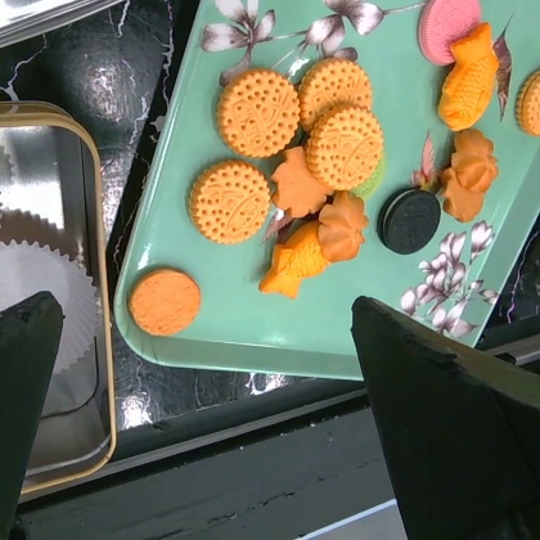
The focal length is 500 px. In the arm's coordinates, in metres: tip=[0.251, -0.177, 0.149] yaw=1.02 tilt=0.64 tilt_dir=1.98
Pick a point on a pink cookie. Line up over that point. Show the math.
Pink cookie: at (451, 13)
Going straight down, the gripper lands at: (110, 189)
Error right in the image ≈ 0.208 m
Error up in the image ≈ 0.094 m
Image right, in the arm's axes = (cos(yaw), sin(yaw)) = (cos(1.02), sin(1.02)) = (0.523, 0.852)
Image up, in the arm's axes = (-sin(yaw), cos(yaw)) = (-0.852, 0.523)
Move = error right * image right + error up * image up = 0.208 * (0.523, 0.852) + 0.094 * (-0.852, 0.523) = (0.029, 0.226) m
New position = tip + move = (0.251, -0.177) + (0.029, 0.226) = (0.280, 0.049) m
Distance to move = sqrt(0.029^2 + 0.226^2) = 0.228 m
Lined up before the move (within 0.02 m)? 0.228 >= 0.02, so no
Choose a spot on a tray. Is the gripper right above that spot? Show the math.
Tray: at (246, 328)
Going straight down, the gripper lands at: (110, 189)
Error right in the image ≈ 0.083 m
Error up in the image ≈ -0.102 m
Image right, in the arm's axes = (cos(yaw), sin(yaw)) = (cos(1.02), sin(1.02)) = (0.523, 0.852)
Image up, in the arm's axes = (-sin(yaw), cos(yaw)) = (-0.852, 0.523)
Move = error right * image right + error up * image up = 0.083 * (0.523, 0.852) + (-0.102) * (-0.852, 0.523) = (0.130, 0.017) m
New position = tip + move = (0.251, -0.177) + (0.130, 0.017) = (0.381, -0.160) m
Distance to move = sqrt(0.130^2 + 0.017^2) = 0.131 m
Lined up (within 0.02 m)? 0.131 >= 0.02, so no
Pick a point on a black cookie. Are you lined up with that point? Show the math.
Black cookie: at (409, 221)
Going straight down, the gripper lands at: (110, 189)
Error right in the image ≈ 0.195 m
Error up in the image ≈ -0.036 m
Image right, in the arm's axes = (cos(yaw), sin(yaw)) = (cos(1.02), sin(1.02)) = (0.523, 0.852)
Image up, in the arm's axes = (-sin(yaw), cos(yaw)) = (-0.852, 0.523)
Move = error right * image right + error up * image up = 0.195 * (0.523, 0.852) + (-0.036) * (-0.852, 0.523) = (0.133, 0.147) m
New position = tip + move = (0.251, -0.177) + (0.133, 0.147) = (0.384, -0.030) m
Distance to move = sqrt(0.133^2 + 0.147^2) = 0.198 m
Lined up (within 0.02 m)? 0.198 >= 0.02, so no
